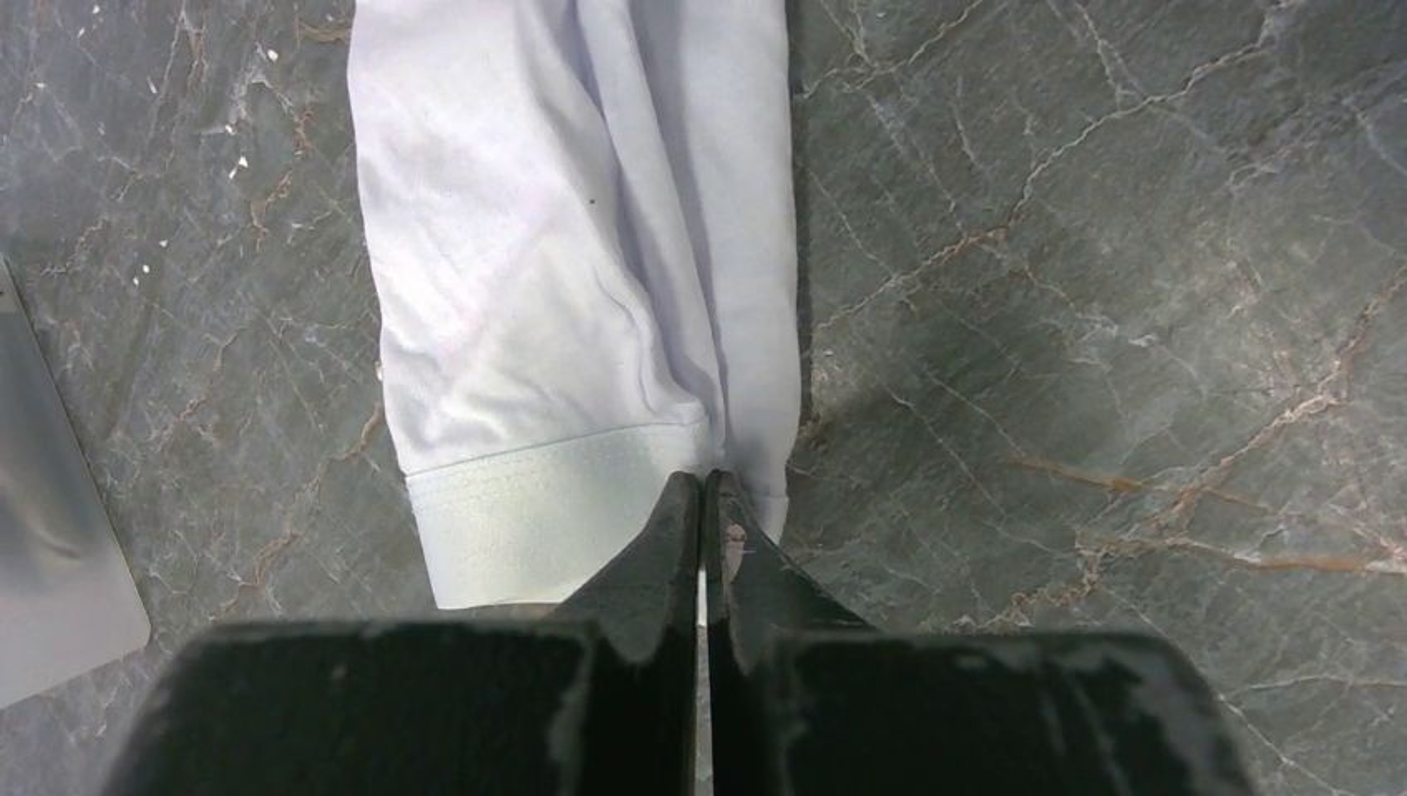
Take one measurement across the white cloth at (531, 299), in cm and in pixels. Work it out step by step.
Physical size ~ 9.0 cm
Edge pixels: (382, 305), (793, 289)
Size in the image = sqrt((793 - 382)**2 + (305 - 289)**2) = 411 px
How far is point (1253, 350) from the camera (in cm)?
11.6
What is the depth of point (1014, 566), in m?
0.136
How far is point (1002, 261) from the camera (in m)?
0.128
